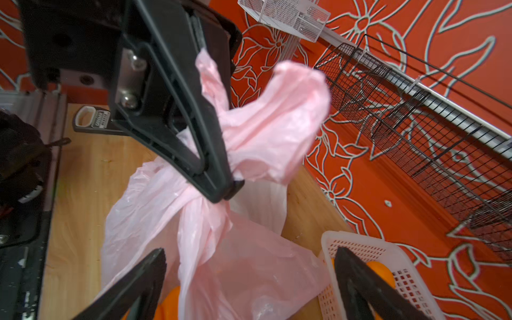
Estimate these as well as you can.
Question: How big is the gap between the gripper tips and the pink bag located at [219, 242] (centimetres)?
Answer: 2.7 cm.

